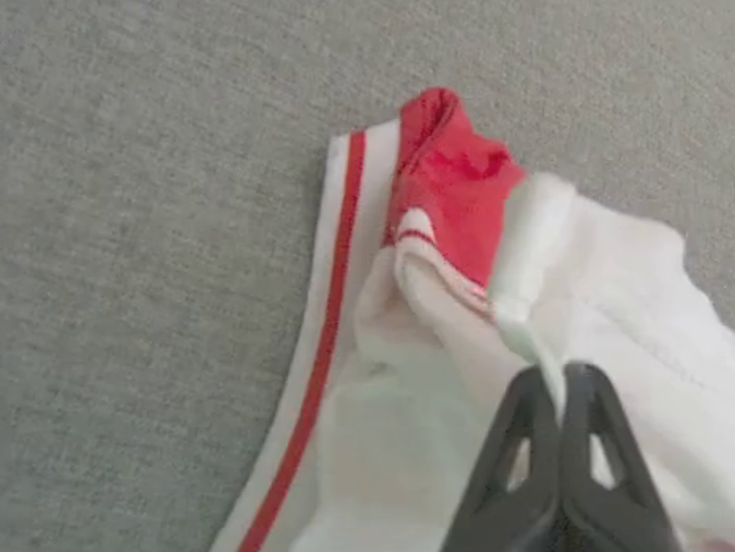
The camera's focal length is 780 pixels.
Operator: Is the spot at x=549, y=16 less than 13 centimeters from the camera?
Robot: no
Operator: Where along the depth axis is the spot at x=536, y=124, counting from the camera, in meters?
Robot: Roughly 0.227 meters from the viewpoint.
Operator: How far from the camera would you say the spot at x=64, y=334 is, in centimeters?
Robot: I'd estimate 15.6 centimeters.
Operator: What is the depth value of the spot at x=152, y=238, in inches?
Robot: It's roughly 6.7 inches from the lens.
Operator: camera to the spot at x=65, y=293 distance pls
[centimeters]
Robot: That's 15.9 centimeters.
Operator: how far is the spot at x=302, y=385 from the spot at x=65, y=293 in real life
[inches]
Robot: About 1.9 inches, straight-line.
